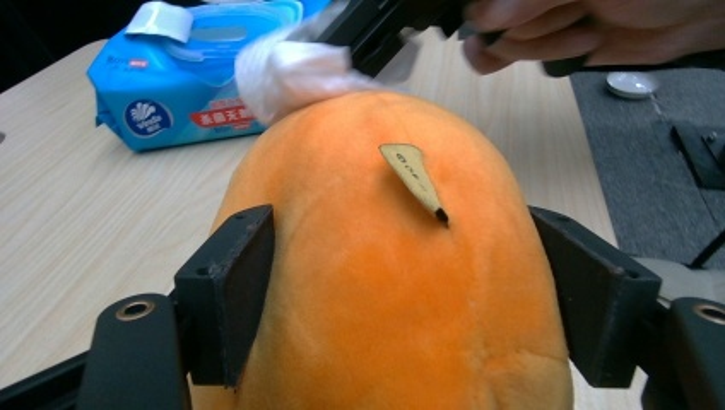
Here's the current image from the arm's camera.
[request] i need the depth for pixel [192, 364]
Report lengths in mm.
[reply] 67 millimeters.
[request] Say how much deeper pixel [707, 207] sits than pixel [255, 60]. Report lengths in mm.
[reply] Pixel [707, 207] is 847 millimeters farther back.
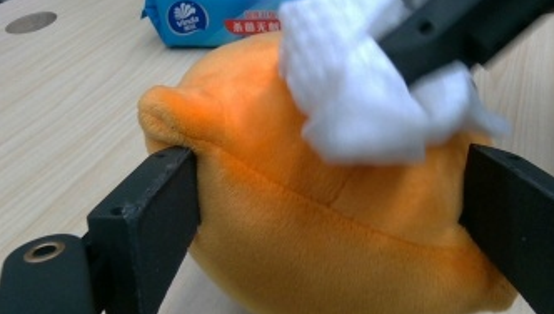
[request] i need the depth for pixel [424, 79]
Report lengths in mm.
[reply] 70 millimeters.
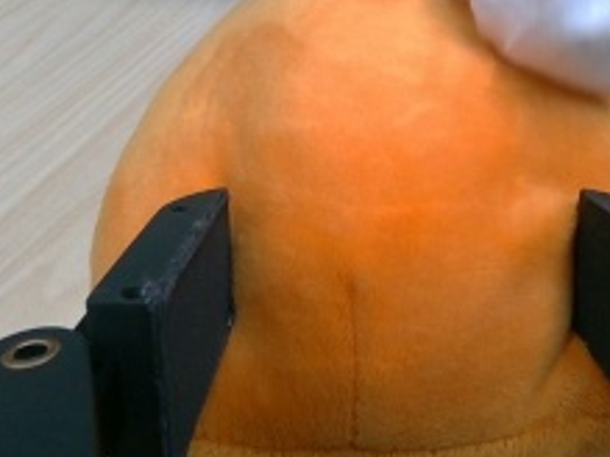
[request] i need the depth for pixel [366, 280]
Report lengths in mm.
[reply] 83 millimeters.
